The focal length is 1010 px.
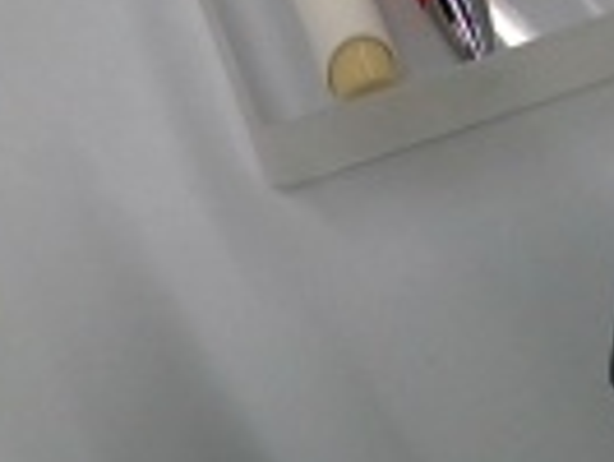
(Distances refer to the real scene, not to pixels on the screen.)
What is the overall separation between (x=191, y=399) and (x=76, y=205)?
1.55 inches

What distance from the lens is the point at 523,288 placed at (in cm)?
15.4

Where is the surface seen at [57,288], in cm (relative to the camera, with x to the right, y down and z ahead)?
(-4.1, 0.9, 16.0)

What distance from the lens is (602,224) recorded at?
15.8 centimetres

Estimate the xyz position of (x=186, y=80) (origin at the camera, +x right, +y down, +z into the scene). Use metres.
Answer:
(-0.021, -0.027, 0.175)

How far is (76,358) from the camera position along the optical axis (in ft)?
0.508

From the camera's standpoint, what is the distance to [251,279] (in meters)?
0.158

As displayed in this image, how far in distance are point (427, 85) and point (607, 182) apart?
3.2 cm

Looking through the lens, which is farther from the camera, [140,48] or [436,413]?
[140,48]

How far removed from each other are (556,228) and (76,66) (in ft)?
0.285

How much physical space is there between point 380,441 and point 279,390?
16 mm

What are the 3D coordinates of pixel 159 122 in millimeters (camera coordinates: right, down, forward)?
(-26, -19, 172)

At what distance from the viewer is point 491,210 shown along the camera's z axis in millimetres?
160

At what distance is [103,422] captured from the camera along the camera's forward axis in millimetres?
150

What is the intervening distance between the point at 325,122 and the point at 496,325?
0.128ft

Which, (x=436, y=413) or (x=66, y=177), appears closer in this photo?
(x=436, y=413)

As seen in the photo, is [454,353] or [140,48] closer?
[454,353]

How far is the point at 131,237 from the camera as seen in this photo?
16.3 centimetres

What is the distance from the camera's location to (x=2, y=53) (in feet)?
0.595

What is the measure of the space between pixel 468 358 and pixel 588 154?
0.039m

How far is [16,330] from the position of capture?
0.158 m
